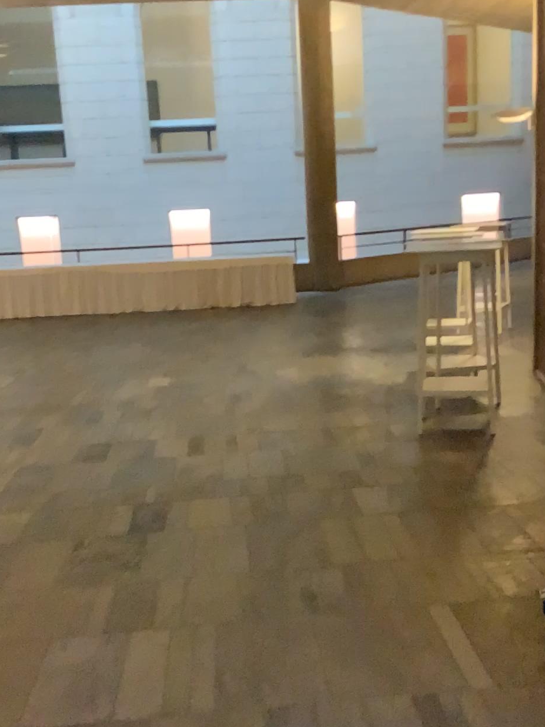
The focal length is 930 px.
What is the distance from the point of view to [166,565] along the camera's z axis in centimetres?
398

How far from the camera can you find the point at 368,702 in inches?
111

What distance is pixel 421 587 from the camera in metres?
3.61

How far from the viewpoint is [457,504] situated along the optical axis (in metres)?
4.53

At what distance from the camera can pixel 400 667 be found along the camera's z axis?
301 cm

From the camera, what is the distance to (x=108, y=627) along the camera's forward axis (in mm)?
3413

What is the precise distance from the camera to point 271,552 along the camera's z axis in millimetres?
4072

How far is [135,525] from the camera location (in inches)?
176
